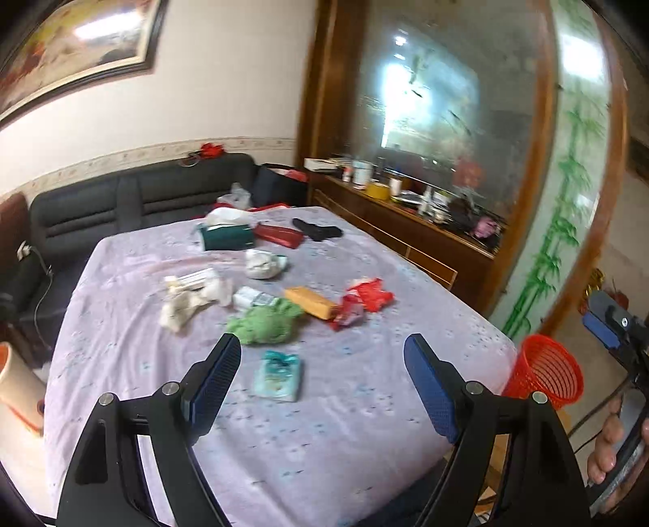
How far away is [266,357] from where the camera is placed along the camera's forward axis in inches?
13.63

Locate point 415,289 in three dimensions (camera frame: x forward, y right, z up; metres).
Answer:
(0.587, 0.228, -0.049)

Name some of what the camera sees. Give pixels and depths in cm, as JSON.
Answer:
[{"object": "cloth-covered desk", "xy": [308, 426], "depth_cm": 27.7}]

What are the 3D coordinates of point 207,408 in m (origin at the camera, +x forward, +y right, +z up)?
(0.072, -0.041, -0.049)

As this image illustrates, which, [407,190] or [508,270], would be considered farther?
[407,190]

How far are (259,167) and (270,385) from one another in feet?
5.204

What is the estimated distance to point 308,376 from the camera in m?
0.348

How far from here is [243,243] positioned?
639 mm

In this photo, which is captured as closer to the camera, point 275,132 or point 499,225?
point 499,225

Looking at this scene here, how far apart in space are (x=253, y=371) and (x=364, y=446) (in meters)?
0.191

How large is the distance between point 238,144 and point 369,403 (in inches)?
72.70

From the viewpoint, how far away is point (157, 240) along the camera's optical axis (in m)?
0.632

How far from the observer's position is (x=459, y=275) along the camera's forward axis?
2.467ft

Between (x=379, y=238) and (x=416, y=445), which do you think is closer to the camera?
(x=416, y=445)

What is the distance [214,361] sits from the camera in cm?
8.6

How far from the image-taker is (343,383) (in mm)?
344

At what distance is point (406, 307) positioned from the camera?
1.720ft

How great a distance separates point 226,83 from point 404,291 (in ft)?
5.889
